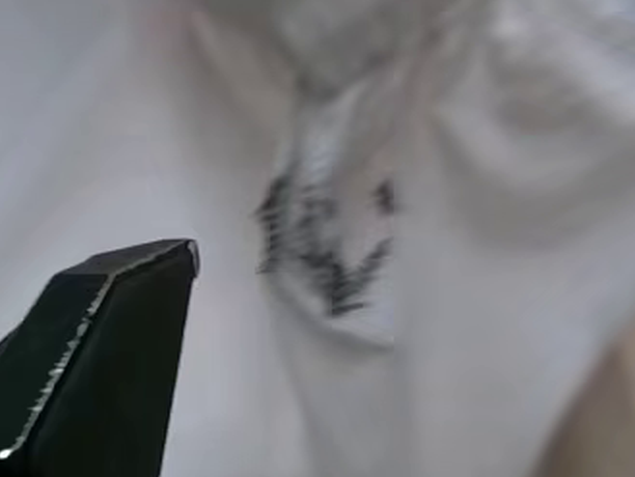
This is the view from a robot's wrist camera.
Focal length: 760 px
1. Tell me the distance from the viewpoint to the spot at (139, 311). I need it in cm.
Approx. 8.1cm.
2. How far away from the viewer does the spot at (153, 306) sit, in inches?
Approx. 3.4in.
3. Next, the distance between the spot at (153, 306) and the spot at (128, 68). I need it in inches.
Approx. 6.8in.
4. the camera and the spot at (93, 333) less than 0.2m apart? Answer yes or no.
Yes.
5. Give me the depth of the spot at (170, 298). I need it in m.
Approx. 0.093m.
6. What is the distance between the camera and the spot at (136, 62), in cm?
Approx. 24.3cm.
